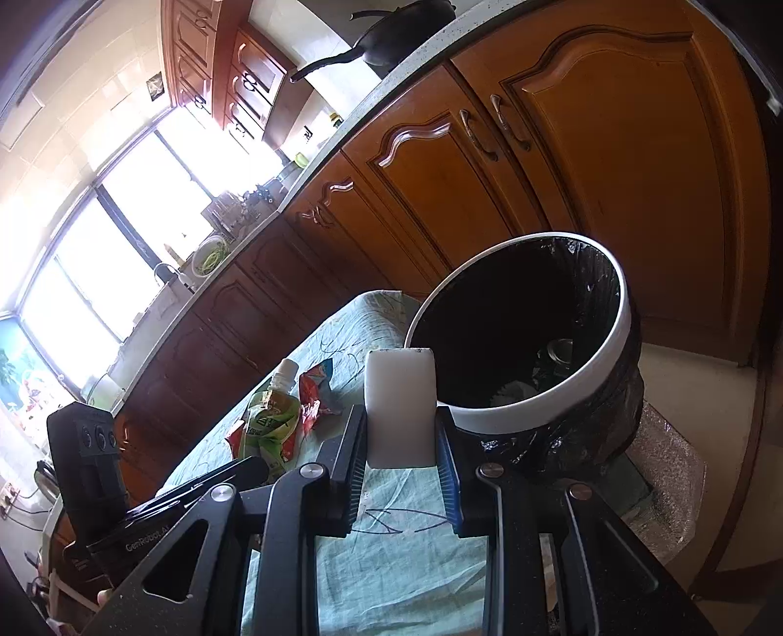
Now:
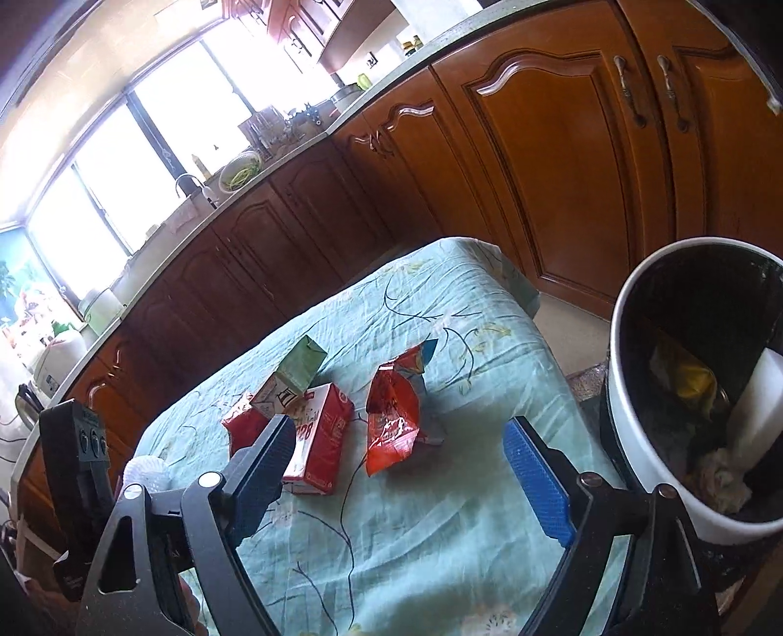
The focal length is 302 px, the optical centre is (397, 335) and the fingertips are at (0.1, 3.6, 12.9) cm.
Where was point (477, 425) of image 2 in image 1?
[356, 399]
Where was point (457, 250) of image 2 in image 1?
[362, 302]
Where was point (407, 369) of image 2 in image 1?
[311, 375]
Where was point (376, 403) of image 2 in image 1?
[304, 398]
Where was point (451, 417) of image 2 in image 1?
[344, 398]
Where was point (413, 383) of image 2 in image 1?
[319, 382]
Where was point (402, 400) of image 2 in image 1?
[310, 390]
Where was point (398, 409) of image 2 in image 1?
[311, 396]
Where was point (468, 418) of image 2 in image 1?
[352, 397]
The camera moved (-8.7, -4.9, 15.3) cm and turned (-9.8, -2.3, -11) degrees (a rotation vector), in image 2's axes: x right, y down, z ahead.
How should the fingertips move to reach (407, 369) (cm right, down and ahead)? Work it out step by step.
In image 1: (311, 375)
Lens distortion: small
Without the rotation = (311, 375) rotated by (9.8, 2.3, 11) degrees = (323, 308)
Disparity in x = 323 - 407 = -84 px
Pixels from centre = 323 - 397 = -74 px
Depth = (focal length · move right - pixels from centre · move ahead) / disparity = (302 · (-8.7) - (-74) · 15.3) / (-84) = (-2627.4 - (-1132.2)) / (-84) = -1495.2 / (-84) = 17.8 cm
Right of the camera = (x - centre x) · depth / focal length = (407 - 397) · 17.8 / 302 = 0.6 cm
Down from the camera = (y - centre y) · depth / focal length = (369 - 335) · 17.8 / 302 = 2.0 cm
From the fingertips = (right, down, depth) - fingertips = (0.6, 2.0, 17.8) - (0.1, 3.6, 12.9) = (0.5, -1.6, 4.9) cm
Between the fingers? no
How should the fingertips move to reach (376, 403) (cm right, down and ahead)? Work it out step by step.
In image 1: (304, 398)
Lens distortion: small
Without the rotation = (304, 398) rotated by (9.8, 2.3, 11) degrees = (313, 328)
Disparity in y = 328 - 403 = -75 px
Pixels from centre = 328 - 335 = -7 px
Depth = (focal length · move down - pixels from centre · move ahead) / disparity = (302 · (-4.9) - (-7) · 15.3) / (-75) = (-1479.8 - (-107.1)) / (-75) = -1372.7 / (-75) = 18.3 cm
Right of the camera = (x - centre x) · depth / focal length = (376 - 397) · 18.3 / 302 = -1.3 cm
Down from the camera = (y - centre y) · depth / focal length = (403 - 335) · 18.3 / 302 = 4.1 cm
From the fingertips = (right, down, depth) - fingertips = (-1.3, 4.1, 18.3) - (0.1, 3.6, 12.9) = (-1.4, 0.5, 5.4) cm
Between the fingers? no
